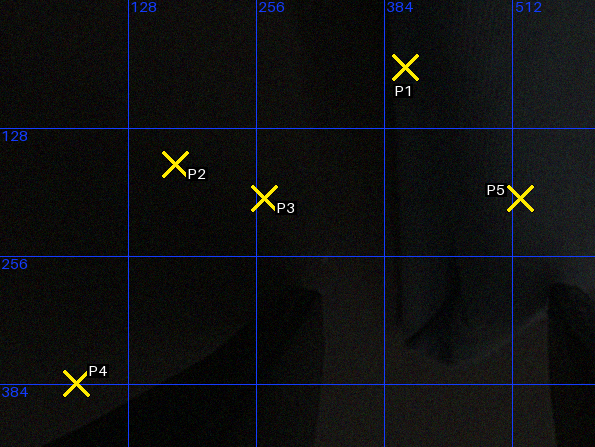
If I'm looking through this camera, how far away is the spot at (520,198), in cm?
13.5 centimetres from the camera.
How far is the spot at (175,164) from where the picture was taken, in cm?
12.4 centimetres from the camera.
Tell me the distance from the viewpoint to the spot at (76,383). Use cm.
Somewhere near 13.4 centimetres.
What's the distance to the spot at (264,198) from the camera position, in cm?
I'd estimate 13.6 centimetres.
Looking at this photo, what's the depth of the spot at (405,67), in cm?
That's 12.6 centimetres.
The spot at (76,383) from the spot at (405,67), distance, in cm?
Best guess: 6.7 centimetres.
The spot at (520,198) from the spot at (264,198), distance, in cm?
About 4.1 centimetres apart.
